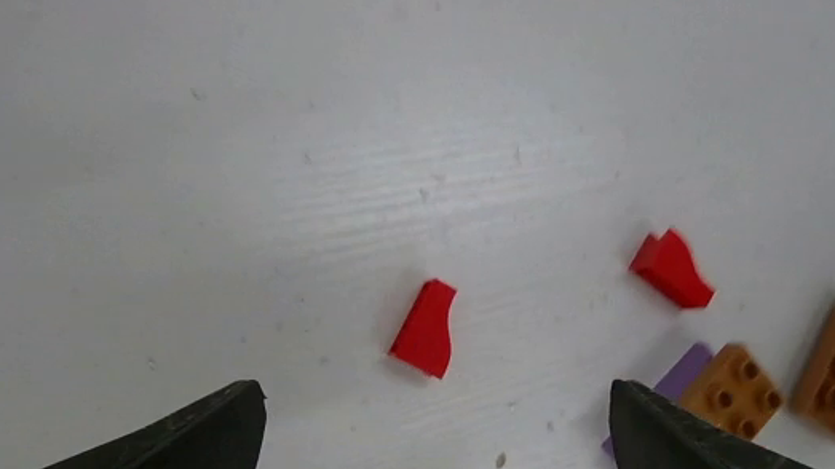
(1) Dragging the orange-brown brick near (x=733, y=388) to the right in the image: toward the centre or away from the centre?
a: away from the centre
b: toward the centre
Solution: a
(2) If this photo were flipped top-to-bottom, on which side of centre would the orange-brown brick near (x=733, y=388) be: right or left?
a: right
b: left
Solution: a
